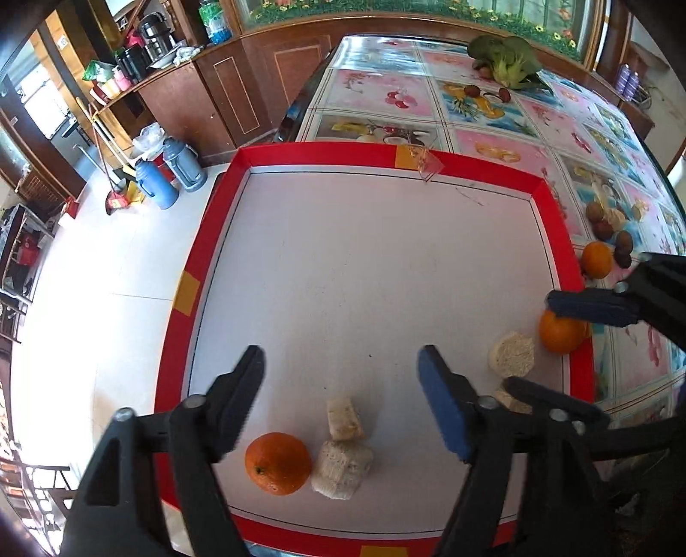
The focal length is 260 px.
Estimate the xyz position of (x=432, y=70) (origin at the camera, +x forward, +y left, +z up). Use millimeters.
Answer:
(301, -147, 340)

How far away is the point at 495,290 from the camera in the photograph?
153 millimetres

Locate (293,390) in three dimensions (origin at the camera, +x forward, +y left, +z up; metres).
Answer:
(0.136, 0.026, -0.060)

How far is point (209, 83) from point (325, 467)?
56.18 inches

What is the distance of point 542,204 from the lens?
167 mm

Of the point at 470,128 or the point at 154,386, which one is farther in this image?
the point at 154,386

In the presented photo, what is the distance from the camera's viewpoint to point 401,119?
24.1 cm

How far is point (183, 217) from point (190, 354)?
1.40 m

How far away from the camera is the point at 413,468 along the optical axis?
0.11 metres

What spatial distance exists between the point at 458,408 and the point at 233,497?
0.463 feet

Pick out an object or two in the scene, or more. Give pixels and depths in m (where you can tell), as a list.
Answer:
- leafy green vegetable (509, 59)
- orange (277, 462): 0.096 m

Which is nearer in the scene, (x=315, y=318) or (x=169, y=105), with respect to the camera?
(x=315, y=318)

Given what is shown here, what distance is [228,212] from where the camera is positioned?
18.0cm

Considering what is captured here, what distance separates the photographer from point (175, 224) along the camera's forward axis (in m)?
1.22

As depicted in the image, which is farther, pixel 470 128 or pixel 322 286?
pixel 470 128

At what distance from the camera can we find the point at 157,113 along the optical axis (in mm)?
952

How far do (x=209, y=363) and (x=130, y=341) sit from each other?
128.8cm

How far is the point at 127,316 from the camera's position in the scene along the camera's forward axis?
3.385ft
